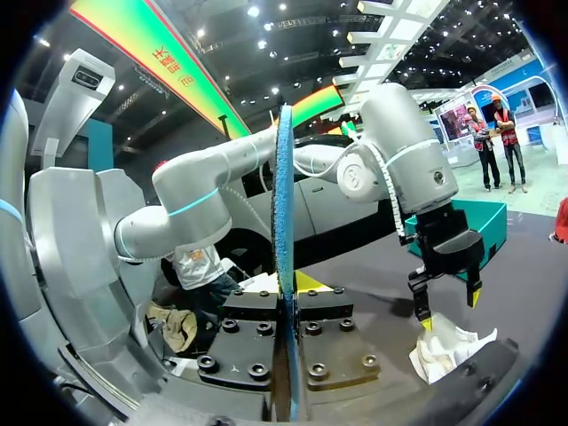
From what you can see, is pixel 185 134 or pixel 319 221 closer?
pixel 319 221

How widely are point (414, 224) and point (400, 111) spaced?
553mm

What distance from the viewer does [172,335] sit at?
3.820 feet

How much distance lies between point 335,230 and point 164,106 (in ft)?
20.337

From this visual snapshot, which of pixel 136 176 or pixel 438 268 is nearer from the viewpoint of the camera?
pixel 438 268

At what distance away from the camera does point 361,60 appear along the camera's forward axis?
16.086ft

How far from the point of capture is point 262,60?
4.627 metres

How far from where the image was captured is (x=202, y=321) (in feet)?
4.423

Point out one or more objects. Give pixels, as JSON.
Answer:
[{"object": "insole", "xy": [284, 204]}]

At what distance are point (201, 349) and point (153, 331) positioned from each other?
34.29 inches

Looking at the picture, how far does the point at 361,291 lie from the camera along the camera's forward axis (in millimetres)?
569

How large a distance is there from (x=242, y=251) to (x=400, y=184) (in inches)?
108.36

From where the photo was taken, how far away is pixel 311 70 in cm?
553.9

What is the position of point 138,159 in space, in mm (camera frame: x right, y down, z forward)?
(-5787, -1739, 5402)

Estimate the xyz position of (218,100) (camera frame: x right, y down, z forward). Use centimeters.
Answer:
(-235.9, -352.3, 539.9)

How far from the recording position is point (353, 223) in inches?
104.16

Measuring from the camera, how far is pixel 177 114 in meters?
5.171

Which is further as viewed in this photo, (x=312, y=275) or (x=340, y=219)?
(x=340, y=219)
